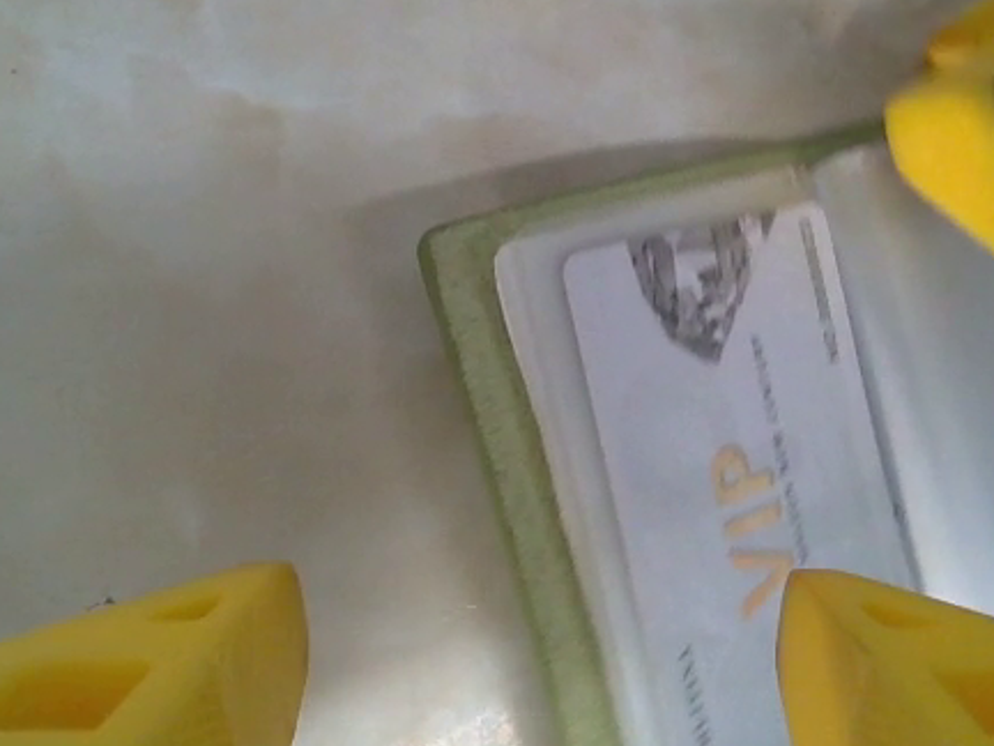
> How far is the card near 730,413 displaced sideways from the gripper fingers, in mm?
30 millimeters right
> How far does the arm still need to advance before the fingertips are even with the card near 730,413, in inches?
2.1 inches
